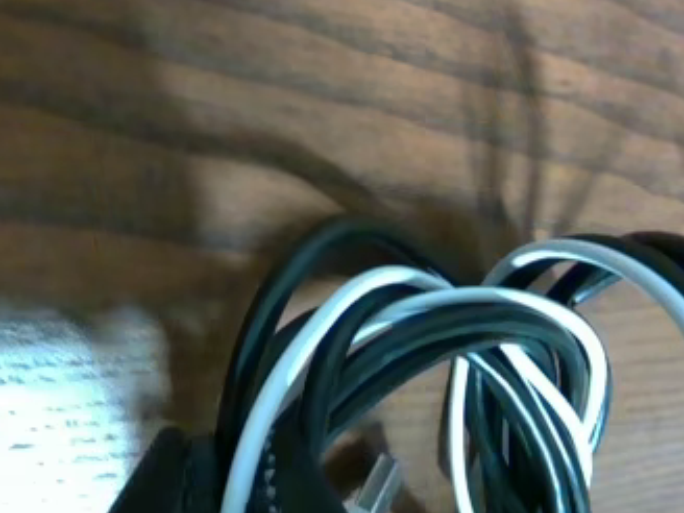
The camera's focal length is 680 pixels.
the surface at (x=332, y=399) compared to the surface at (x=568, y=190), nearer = surface at (x=332, y=399)
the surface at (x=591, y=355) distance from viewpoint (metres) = 0.143
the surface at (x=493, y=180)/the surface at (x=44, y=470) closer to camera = surface at (x=44, y=470)
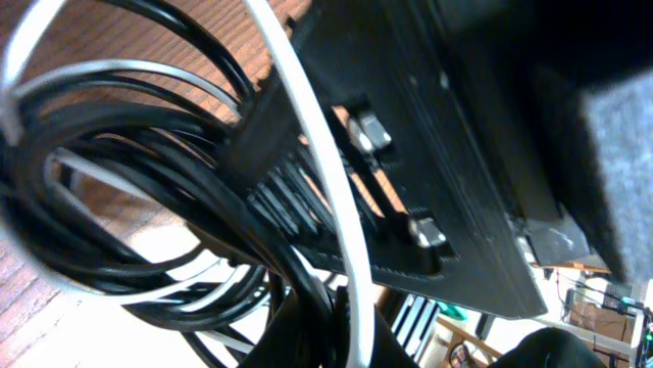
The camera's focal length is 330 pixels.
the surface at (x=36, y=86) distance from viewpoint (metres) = 0.128
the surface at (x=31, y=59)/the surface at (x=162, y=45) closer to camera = surface at (x=31, y=59)
